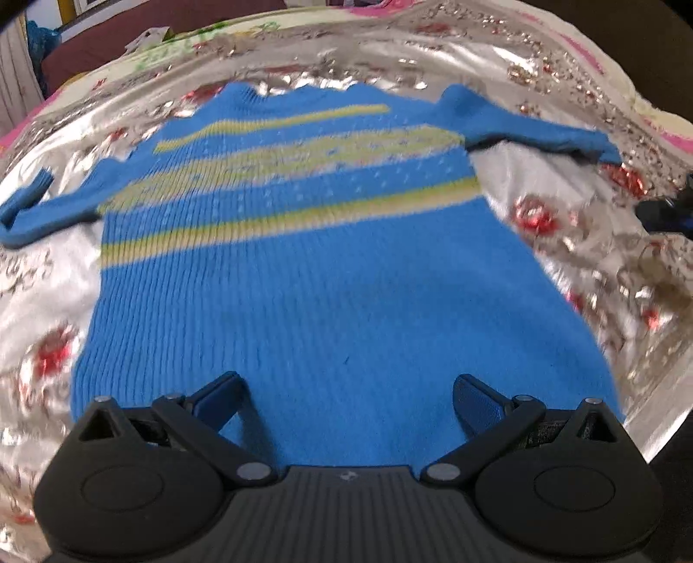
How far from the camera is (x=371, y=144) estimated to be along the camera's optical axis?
28.9cm

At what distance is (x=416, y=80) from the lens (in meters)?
0.395

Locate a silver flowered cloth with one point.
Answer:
(43,277)

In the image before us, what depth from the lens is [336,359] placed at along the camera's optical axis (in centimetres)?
17.0

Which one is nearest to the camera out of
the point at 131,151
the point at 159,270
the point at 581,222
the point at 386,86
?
the point at 159,270

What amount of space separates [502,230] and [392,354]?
0.146m

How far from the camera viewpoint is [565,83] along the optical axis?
436mm

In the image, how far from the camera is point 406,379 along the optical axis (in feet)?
0.538

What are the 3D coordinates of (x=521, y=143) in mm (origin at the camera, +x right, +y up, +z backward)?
(196, 179, -296)

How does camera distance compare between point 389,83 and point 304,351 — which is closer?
point 304,351

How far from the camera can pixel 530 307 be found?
7.48 inches

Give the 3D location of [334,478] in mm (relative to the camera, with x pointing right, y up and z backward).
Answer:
(-3, -36, -59)

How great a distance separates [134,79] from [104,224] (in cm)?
68.0

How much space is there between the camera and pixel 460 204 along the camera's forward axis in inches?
9.98

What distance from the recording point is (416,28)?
0.595m

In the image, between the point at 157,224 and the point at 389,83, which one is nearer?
the point at 157,224

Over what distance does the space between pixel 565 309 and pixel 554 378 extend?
0.192ft

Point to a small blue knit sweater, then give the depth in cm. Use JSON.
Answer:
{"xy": [328, 269], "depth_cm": 20.4}

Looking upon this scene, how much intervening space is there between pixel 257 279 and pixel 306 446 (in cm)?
10.7
